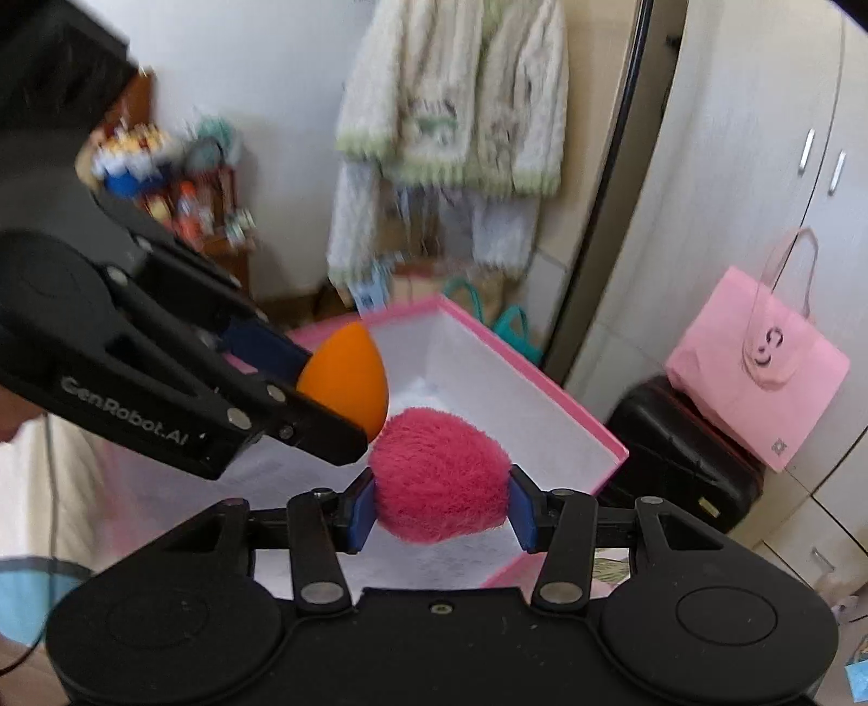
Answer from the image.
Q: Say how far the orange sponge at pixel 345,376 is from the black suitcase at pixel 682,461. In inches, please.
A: 27.2
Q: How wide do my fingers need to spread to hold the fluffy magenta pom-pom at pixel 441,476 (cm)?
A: 4.5
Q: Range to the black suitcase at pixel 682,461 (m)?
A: 0.635
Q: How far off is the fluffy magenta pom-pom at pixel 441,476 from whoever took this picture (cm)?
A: 12.8
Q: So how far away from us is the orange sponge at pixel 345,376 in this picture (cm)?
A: 15.8
